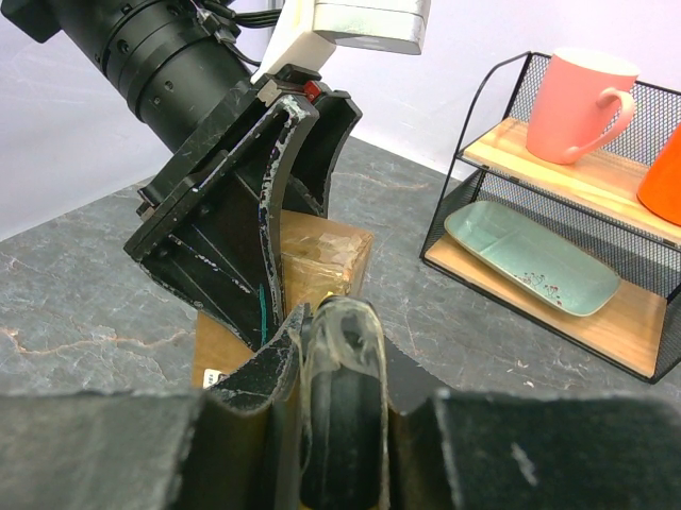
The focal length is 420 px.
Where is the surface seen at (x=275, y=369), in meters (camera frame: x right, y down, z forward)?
(-0.014, 0.024, 0.089)

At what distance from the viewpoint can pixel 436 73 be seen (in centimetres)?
70.8

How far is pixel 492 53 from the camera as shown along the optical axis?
2.114 ft

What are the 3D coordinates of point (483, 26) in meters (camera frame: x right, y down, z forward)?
(0.223, -0.354, 0.632)

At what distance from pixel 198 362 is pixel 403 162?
64.0cm

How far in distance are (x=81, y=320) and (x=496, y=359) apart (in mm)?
448

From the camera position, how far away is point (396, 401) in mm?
70

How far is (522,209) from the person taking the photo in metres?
0.699

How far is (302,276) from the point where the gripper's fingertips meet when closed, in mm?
43

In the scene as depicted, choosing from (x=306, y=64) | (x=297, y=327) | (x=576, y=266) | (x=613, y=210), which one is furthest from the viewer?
(x=576, y=266)

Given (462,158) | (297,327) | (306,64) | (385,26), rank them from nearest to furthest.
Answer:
(297,327)
(385,26)
(306,64)
(462,158)

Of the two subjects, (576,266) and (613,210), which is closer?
(613,210)

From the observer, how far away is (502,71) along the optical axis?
0.648m

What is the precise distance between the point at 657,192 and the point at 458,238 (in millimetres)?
223

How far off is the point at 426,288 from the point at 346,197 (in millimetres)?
218

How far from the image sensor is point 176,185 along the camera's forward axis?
182 mm

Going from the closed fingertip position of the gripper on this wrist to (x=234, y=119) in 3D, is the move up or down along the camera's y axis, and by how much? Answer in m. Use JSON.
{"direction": "up", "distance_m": 0.076}

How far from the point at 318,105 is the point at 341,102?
31 mm

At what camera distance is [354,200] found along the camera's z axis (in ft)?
2.181

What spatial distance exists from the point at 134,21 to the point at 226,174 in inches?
3.38

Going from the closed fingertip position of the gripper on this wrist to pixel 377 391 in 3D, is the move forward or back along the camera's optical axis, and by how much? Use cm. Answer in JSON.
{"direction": "back", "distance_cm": 7.3}

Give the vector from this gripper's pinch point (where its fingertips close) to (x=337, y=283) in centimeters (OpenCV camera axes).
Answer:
(0.2, -0.9, 3.5)

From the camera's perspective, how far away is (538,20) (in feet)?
1.936

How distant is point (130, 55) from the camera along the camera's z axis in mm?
184

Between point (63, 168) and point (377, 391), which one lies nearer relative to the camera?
point (377, 391)

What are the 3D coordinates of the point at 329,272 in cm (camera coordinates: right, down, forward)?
(-0.4, 0.7, 18.5)

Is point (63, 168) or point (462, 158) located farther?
point (63, 168)
